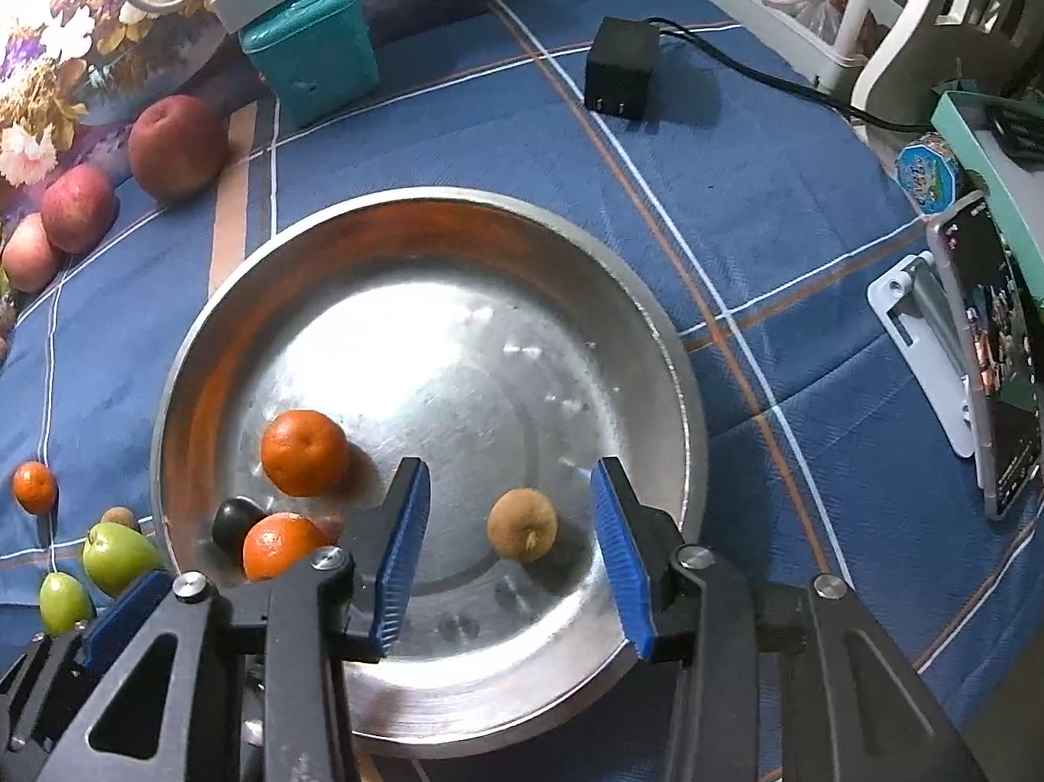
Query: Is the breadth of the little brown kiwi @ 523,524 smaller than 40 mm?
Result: yes
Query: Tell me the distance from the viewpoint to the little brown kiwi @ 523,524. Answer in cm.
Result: 15.5 cm
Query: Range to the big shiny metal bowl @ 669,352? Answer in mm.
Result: 163 mm
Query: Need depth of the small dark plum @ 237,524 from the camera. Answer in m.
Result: 0.167 m
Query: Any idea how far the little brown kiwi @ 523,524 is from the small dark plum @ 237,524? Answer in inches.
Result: 4.8 in
